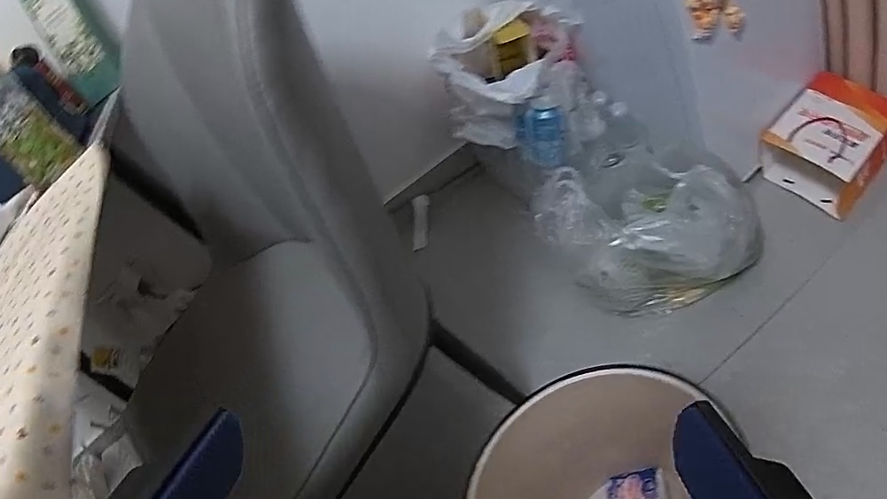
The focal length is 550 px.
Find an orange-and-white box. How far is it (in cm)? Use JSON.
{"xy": [831, 141], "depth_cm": 81.9}
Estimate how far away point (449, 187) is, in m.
1.38
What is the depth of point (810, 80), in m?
0.92
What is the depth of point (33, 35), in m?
0.75
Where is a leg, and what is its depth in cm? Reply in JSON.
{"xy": [481, 370], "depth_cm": 78.0}
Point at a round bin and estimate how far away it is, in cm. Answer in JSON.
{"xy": [595, 425], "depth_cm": 50.9}
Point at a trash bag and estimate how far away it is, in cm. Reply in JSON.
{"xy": [654, 230], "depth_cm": 79.8}
